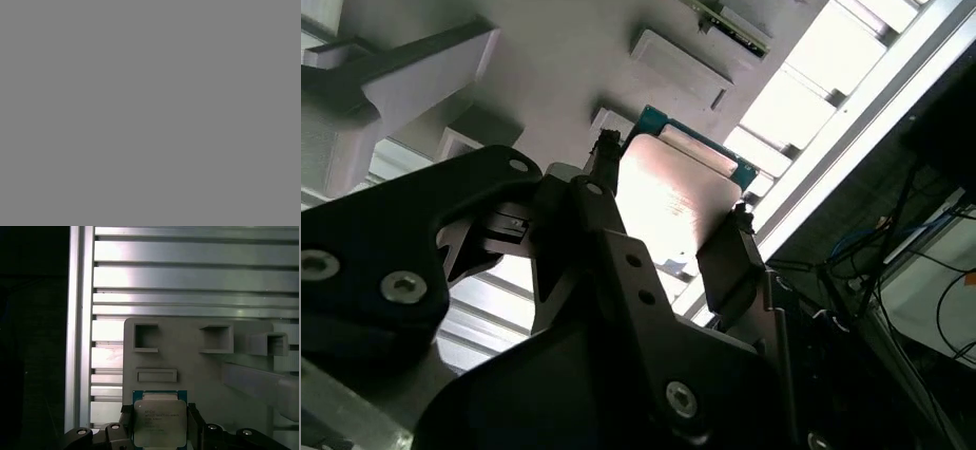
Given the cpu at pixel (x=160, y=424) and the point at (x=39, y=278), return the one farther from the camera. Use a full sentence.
Of the cpu at pixel (x=160, y=424) and the point at (x=39, y=278), the one sitting further away is the point at (x=39, y=278).
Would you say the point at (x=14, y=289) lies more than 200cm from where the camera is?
No
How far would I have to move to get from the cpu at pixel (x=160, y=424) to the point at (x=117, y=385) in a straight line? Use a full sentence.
A straight line from the cpu at pixel (x=160, y=424) to the point at (x=117, y=385) would be 13.6cm long.
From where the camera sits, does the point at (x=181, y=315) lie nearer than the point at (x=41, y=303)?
Yes
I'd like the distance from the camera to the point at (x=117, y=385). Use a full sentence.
The point at (x=117, y=385) appears at a camera distance of 27.2cm.
